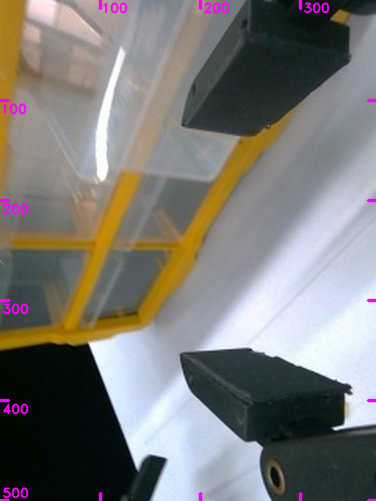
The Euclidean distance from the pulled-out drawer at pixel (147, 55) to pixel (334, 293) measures 8 in.
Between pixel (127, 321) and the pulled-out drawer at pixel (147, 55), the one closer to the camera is the pulled-out drawer at pixel (147, 55).
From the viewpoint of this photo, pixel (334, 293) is 10 in away.
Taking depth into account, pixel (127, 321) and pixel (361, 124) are 12 in apart.
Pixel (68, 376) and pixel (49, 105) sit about 41 in from each other.
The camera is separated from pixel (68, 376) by 42 in.
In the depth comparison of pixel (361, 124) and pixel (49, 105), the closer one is pixel (49, 105).
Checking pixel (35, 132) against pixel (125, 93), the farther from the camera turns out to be pixel (35, 132).
